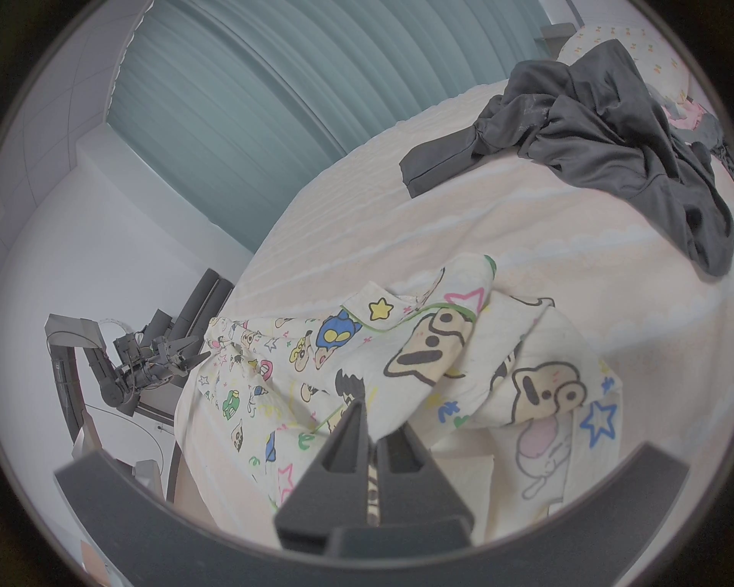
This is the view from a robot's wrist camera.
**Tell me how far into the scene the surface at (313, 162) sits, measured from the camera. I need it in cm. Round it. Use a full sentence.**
Seen from the camera, the surface at (313, 162) lies at a depth of 131 cm.

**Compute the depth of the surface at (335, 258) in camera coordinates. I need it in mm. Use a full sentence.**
Measured from the camera, the surface at (335, 258) is 313 mm away.

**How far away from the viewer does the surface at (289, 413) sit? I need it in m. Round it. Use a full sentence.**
In this image, the depth of the surface at (289, 413) is roughly 0.15 m.

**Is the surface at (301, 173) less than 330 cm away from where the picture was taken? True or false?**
True.

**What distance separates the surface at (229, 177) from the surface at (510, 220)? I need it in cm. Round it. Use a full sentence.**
distance from the surface at (229, 177) to the surface at (510, 220) is roughly 215 cm

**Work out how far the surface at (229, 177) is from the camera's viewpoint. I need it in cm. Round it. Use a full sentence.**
The surface at (229, 177) sits 144 cm from the camera.

